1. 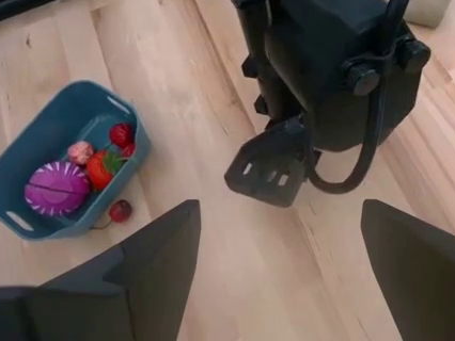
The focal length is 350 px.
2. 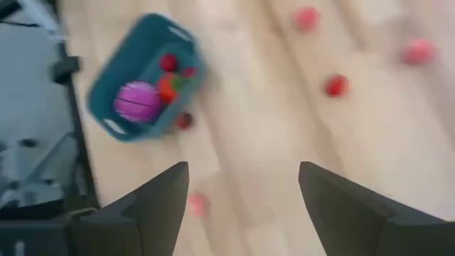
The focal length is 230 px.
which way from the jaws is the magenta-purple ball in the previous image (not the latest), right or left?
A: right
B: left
B: left
